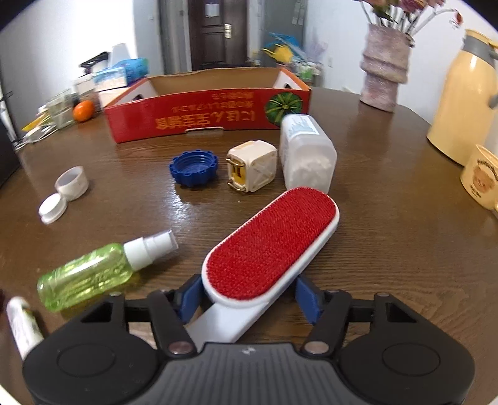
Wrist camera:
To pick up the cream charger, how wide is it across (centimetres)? 5.2 centimetres
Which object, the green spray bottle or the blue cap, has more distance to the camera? The blue cap
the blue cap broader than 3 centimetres Yes
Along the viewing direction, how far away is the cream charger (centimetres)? 21.8 centimetres
